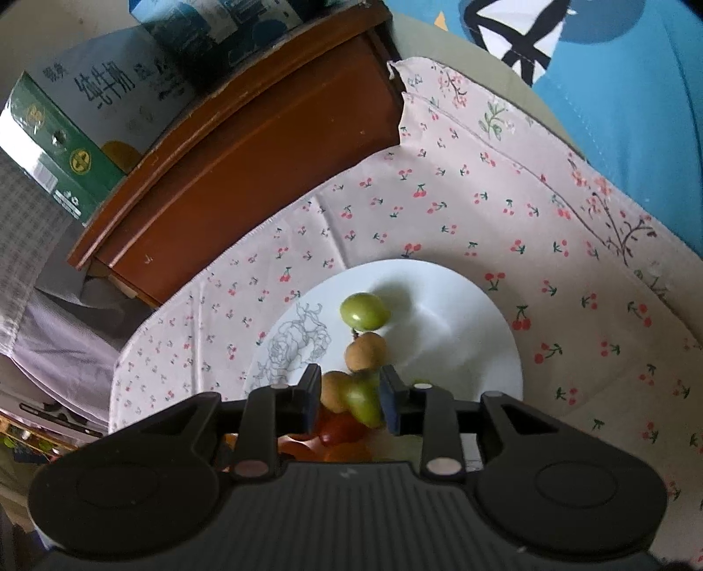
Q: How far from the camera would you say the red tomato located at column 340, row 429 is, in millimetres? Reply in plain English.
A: The range from the camera to the red tomato located at column 340, row 429 is 186 mm.
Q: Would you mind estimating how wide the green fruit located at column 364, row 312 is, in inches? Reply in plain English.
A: The real width of the green fruit located at column 364, row 312 is roughly 1.2 in.
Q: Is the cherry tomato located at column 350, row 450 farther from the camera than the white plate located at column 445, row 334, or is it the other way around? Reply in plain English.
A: Of the cherry tomato located at column 350, row 450 and the white plate located at column 445, row 334, the one farther from the camera is the white plate.
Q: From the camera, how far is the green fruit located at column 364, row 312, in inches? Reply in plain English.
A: The green fruit located at column 364, row 312 has a depth from the camera of 8.6 in.
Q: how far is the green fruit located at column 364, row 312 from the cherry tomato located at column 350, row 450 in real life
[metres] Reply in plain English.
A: The distance of the cherry tomato located at column 350, row 450 from the green fruit located at column 364, row 312 is about 0.091 m.
